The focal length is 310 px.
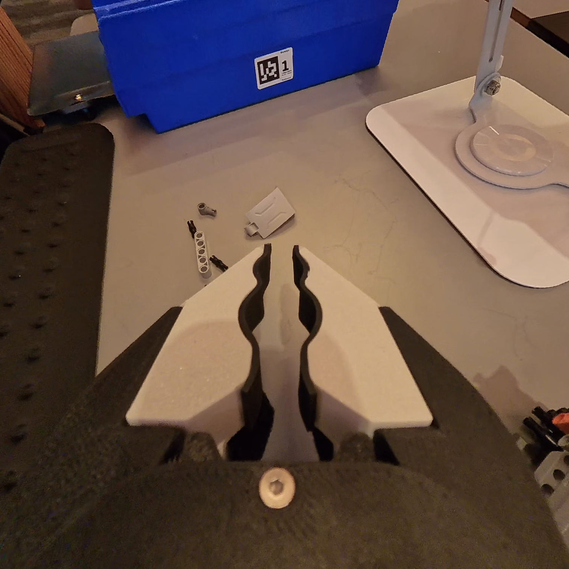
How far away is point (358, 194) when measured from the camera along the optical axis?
0.257 metres

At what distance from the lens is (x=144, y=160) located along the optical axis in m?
0.295

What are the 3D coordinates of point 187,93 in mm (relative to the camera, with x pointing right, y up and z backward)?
(-93, 184, -289)

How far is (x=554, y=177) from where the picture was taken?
241 mm

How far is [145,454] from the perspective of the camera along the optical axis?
58mm

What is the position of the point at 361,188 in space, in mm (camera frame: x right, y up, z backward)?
(66, 83, -260)

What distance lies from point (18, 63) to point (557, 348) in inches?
31.53

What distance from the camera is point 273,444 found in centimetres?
17.2

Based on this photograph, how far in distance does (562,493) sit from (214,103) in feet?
1.208

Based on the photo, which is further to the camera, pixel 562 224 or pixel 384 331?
pixel 562 224

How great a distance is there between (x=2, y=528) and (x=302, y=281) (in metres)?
0.181

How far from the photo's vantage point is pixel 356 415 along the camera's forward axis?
0.215 ft

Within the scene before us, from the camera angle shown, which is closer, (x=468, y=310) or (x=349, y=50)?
(x=468, y=310)

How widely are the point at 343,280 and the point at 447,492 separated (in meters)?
0.068

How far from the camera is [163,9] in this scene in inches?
8.89

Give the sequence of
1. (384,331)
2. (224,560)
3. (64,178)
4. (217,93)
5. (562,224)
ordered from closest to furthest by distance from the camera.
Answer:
(224,560) → (384,331) → (562,224) → (64,178) → (217,93)

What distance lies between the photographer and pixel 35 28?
2289mm

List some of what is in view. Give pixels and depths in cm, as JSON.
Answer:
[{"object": "black perforated mat", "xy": [35, 247], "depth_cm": 22.3}, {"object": "small grey connector", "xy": [206, 208], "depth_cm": 25.0}, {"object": "light grey holed beam", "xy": [202, 253], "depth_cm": 23.4}, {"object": "blue bin", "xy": [244, 43], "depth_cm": 27.0}, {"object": "white stand", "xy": [508, 165], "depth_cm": 24.7}, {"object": "flat grey panel", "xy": [271, 214], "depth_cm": 23.5}]
